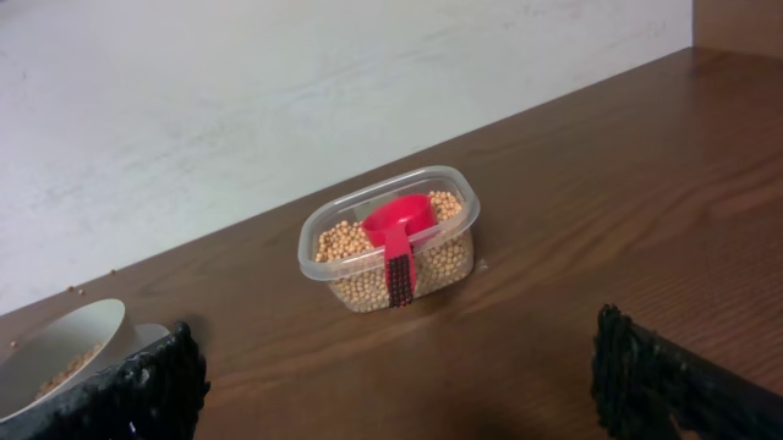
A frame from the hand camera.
<question>State the lateral offset of the red scoop @ x=404, y=218 with respect to the gripper tips.</question>
<answer>right 1.3 centimeters</answer>
<question>Camera-to-red scoop @ x=404, y=218 range?</question>
<answer>34.6 centimeters</answer>
